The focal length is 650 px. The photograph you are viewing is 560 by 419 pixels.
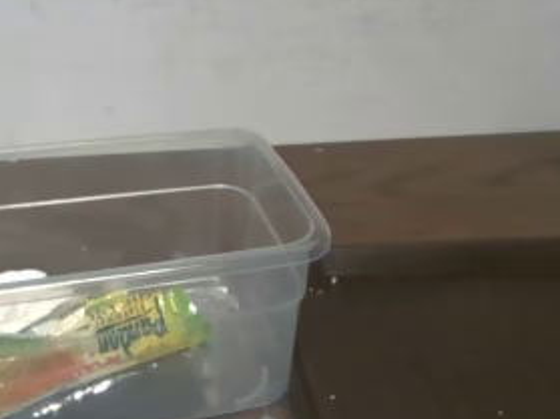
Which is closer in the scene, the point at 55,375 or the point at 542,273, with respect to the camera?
the point at 55,375

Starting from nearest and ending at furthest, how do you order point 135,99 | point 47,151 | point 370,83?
point 47,151, point 135,99, point 370,83

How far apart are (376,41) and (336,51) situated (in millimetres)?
38

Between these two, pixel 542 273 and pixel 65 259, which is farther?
pixel 542 273

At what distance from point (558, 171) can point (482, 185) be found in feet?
0.30

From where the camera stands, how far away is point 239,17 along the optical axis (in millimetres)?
575

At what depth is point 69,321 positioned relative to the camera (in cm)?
24.7

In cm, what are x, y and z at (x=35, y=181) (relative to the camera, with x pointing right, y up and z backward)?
(-13.3, 1.5, -34.5)

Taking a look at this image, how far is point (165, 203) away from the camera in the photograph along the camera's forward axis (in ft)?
1.23

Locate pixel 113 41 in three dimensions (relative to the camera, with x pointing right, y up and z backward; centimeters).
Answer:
(-14.2, 14.2, -55.5)

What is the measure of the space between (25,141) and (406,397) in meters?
0.41

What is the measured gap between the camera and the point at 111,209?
364mm

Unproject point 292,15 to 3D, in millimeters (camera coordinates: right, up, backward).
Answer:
(9, 169, -586)

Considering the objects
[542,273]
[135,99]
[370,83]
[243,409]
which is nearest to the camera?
[243,409]

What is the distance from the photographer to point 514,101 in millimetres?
683

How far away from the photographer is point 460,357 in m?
0.37

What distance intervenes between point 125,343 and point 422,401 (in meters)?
0.16

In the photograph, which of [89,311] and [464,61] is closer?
[89,311]

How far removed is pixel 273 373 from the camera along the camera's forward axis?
1.019 feet

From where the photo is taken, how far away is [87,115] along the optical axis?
57.6 cm

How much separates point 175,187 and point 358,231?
0.573 feet

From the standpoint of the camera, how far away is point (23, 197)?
0.35m

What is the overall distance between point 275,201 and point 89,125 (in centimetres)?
31.5
